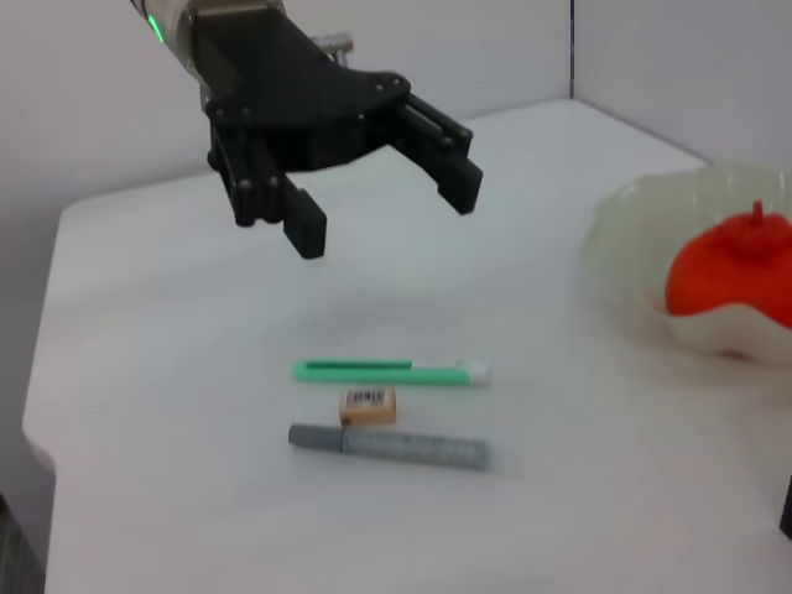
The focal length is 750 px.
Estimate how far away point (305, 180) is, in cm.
78.3
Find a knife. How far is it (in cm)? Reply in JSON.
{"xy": [390, 369], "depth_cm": 47.2}
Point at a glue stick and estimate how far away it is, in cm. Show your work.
Location: (390, 447)
Opposite edges: (288, 434), (490, 456)
Apparent size = sqrt((490 - 288)^2 + (456 - 434)^2) = 203 px
Actual size ≈ 11.4 cm
Distance from the camera = focal length * actual size / apparent size = 750 * 11.4 / 203 = 42.1 cm
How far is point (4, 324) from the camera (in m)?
0.845
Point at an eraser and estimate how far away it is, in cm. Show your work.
Location: (368, 401)
Opposite edges: (339, 408), (394, 405)
Apparent size = sqrt((394 - 339)^2 + (408 - 405)^2) = 55 px
Actual size ≈ 3.2 cm
Distance from the camera = focal length * actual size / apparent size = 750 * 3.2 / 55 = 43.6 cm
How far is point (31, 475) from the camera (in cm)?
95.1
